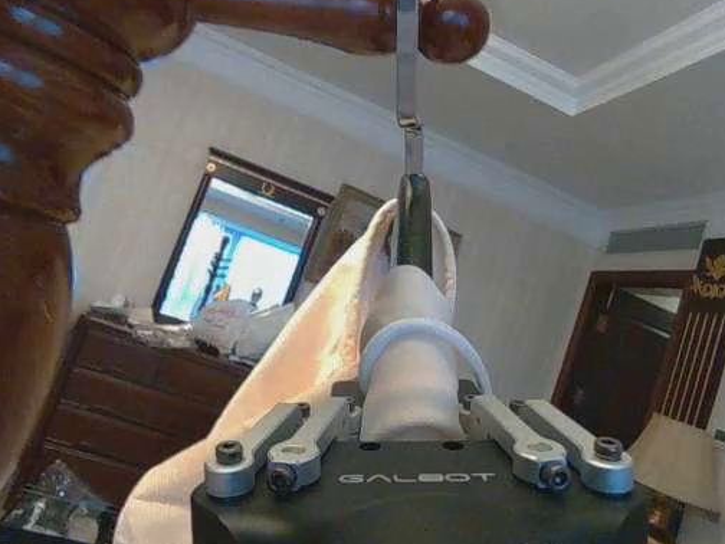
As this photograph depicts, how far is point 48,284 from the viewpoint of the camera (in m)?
0.21

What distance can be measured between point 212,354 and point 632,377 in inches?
95.76

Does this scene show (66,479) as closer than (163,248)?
Yes

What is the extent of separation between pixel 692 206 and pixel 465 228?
1272mm

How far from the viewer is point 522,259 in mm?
3662

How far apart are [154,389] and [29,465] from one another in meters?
0.59

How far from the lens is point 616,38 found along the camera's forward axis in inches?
85.62

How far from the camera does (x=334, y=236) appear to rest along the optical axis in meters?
3.33

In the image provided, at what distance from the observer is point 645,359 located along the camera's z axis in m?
3.33

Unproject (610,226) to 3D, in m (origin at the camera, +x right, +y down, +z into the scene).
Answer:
(1.654, -0.302, 3.744)

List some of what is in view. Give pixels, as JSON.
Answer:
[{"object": "clothes hanger", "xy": [410, 218]}]

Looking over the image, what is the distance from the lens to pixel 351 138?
3.38m

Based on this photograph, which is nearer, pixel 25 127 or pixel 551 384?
pixel 25 127

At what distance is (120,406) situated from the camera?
8.450 feet

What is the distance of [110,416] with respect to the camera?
8.414ft

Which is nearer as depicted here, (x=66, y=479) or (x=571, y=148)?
(x=66, y=479)

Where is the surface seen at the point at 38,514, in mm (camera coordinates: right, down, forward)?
(-1337, 999, 2349)

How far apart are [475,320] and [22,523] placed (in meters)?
2.54
